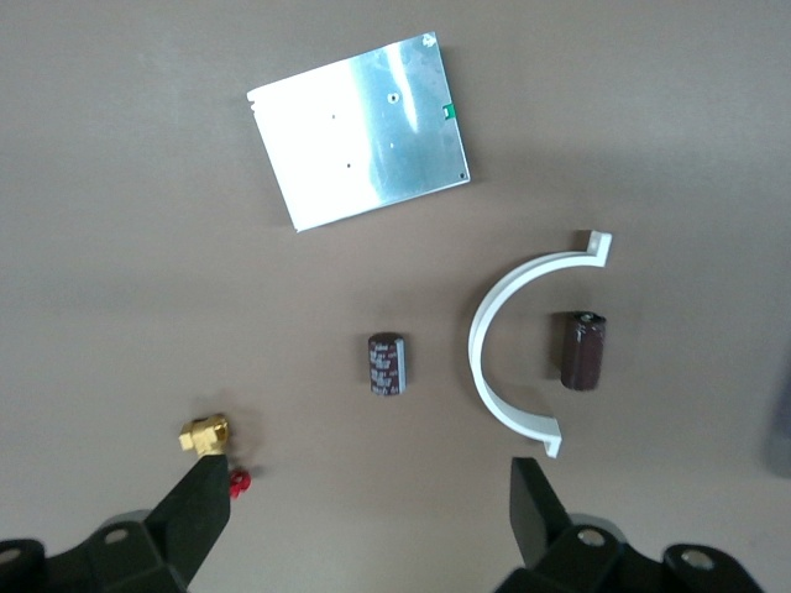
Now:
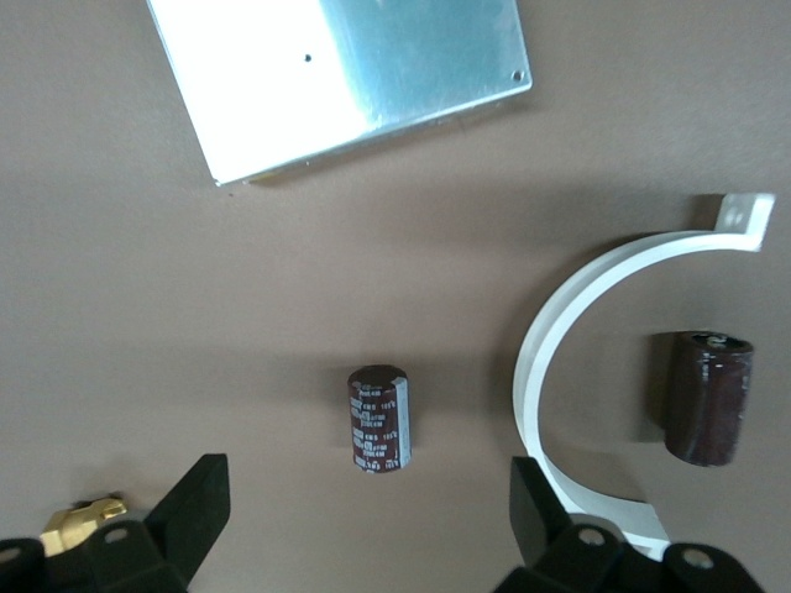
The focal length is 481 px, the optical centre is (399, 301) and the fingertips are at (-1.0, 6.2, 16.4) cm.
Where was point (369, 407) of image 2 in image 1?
[380, 356]
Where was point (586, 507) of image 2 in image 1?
[516, 420]
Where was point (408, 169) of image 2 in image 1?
[404, 216]
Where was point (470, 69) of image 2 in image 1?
[436, 172]
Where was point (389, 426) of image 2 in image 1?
[393, 368]
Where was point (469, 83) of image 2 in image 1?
[435, 179]
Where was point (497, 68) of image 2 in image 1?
[451, 171]
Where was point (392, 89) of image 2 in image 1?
[394, 182]
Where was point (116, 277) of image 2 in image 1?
[228, 279]
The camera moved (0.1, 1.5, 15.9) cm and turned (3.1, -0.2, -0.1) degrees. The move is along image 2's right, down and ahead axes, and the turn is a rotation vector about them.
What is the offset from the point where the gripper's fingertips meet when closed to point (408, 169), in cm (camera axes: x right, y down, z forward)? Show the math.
Same point in image 1: (404, 216)
Lens distortion: small
Without the rotation = (404, 216) rotated by (-3.1, 0.2, 0.1) degrees = (406, 243)
Shift in y = 243 - 169 = 74 px
Pixels from centre = 243 - 301 = -58 px
Depth = (focal length * move down - pixels from centre * move ahead) / shift = (481 * 1.5 - (-58) * 15.9) / 74 = (721.5 - (-922.2)) / 74 = 1643.7 / 74 = 22.2 cm
Right of the camera = (x - centre x) * depth / focal length = (408 - 399) * 22.2 / 481 = 0.4 cm
Down from the camera = (y - centre y) * depth / focal length = (169 - 301) * 22.2 / 481 = -6.1 cm
Offset = (right, down, depth) - fingertips = (0.4, -6.1, 22.2) - (-1.0, 6.2, 16.4) = (1.4, -12.3, 5.8) cm
If I closed now, would that point be between the fingertips? no
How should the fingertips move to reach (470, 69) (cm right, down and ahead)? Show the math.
Same point in image 1: (436, 172)
Lens distortion: small
Without the rotation = (436, 172) rotated by (-3.1, 0.2, 0.1) degrees = (437, 200)
Shift in y = 200 - 69 = 131 px
Pixels from centre = 200 - 301 = -101 px
Depth = (focal length * move down - pixels from centre * move ahead) / shift = (481 * 1.5 - (-101) * 15.9) / 131 = (721.5 - (-1605.9)) / 131 = 2327.4 / 131 = 17.8 cm
Right of the camera = (x - centre x) * depth / focal length = (470 - 399) * 17.8 / 481 = 2.6 cm
Down from the camera = (y - centre y) * depth / focal length = (69 - 301) * 17.8 / 481 = -8.6 cm
Offset = (right, down, depth) - fingertips = (2.6, -8.6, 17.8) - (-1.0, 6.2, 16.4) = (3.6, -14.8, 1.4) cm
If I closed now, would that point be between the fingertips? no
